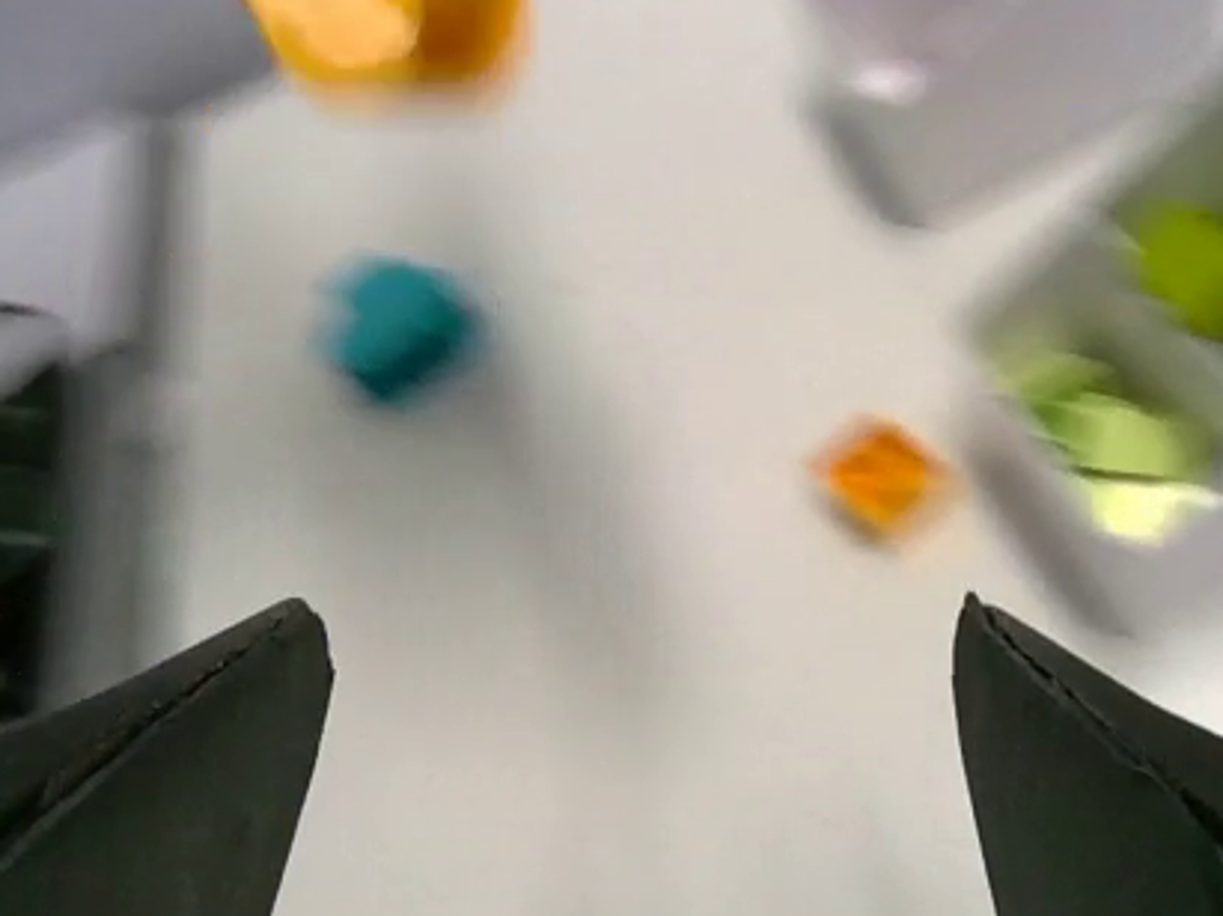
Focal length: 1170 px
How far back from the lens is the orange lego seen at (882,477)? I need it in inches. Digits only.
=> 15.8
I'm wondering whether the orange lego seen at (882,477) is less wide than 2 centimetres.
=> No
